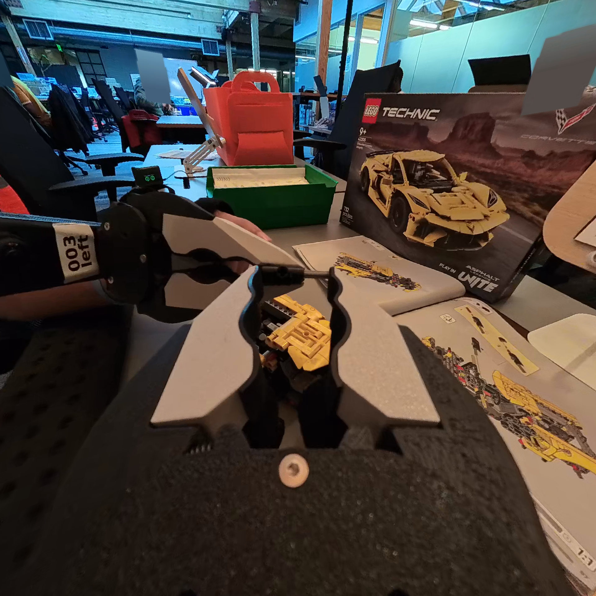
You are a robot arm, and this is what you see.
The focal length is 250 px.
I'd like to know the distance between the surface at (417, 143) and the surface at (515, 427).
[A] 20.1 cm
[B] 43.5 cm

B

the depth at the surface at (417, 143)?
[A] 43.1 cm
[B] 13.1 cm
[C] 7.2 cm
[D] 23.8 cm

A

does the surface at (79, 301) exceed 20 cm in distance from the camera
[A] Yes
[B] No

A

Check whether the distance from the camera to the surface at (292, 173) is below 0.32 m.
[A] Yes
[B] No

B

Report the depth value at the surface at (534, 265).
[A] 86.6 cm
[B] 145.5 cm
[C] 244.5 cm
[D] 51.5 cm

B

